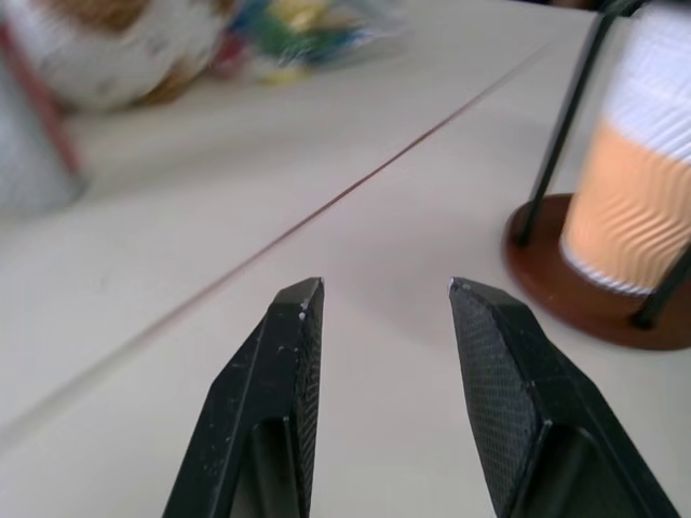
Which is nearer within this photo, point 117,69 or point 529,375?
point 529,375

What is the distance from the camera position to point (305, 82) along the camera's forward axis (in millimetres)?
366

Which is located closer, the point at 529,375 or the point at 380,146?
the point at 529,375

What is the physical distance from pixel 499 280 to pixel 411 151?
122 mm

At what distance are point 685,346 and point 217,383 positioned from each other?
0.19 meters

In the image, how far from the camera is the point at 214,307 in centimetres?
18.6

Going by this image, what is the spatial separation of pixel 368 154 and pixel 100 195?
164 millimetres

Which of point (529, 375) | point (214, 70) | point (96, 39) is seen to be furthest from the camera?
point (214, 70)

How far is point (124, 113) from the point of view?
12.54 inches

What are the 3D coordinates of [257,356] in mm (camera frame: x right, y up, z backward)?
(-14, -15, -68)

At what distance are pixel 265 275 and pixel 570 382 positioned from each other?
0.16 metres

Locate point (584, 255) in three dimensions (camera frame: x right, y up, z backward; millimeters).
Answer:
(106, 2, -187)

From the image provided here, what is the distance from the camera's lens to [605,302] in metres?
0.18

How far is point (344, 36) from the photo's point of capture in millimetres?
388

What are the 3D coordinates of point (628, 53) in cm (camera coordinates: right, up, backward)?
(10.1, 7.4, -15.0)

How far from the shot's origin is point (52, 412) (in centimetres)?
14.7

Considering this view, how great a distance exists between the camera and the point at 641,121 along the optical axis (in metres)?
0.15

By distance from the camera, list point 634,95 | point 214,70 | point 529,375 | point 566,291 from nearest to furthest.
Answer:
point 529,375
point 634,95
point 566,291
point 214,70

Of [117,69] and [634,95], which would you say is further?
[117,69]

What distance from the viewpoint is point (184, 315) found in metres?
0.18

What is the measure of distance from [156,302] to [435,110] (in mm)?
250

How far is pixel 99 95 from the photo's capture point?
300 millimetres

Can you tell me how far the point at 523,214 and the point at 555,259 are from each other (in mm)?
40
